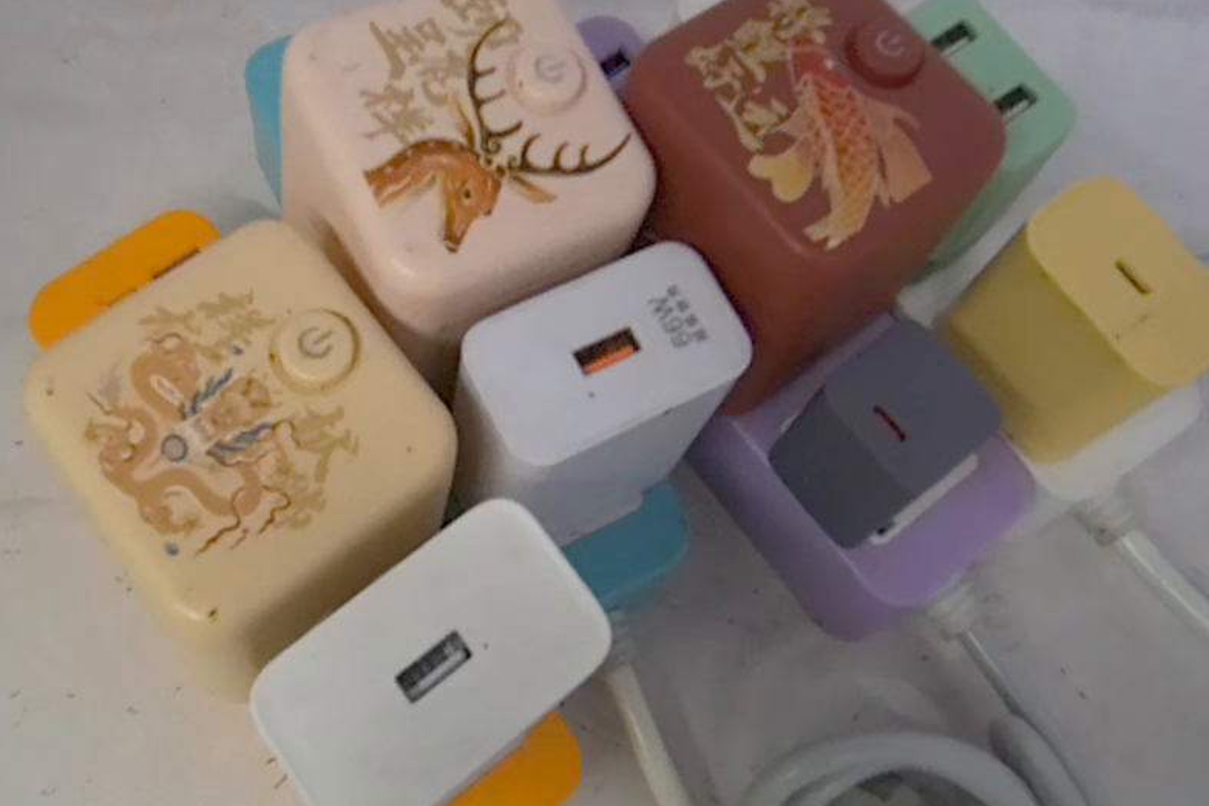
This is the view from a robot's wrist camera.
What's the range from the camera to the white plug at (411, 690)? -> About 0.163 metres from the camera.
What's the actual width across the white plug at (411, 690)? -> Looks like 0.033 metres.
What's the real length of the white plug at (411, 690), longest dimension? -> Roughly 0.054 metres.
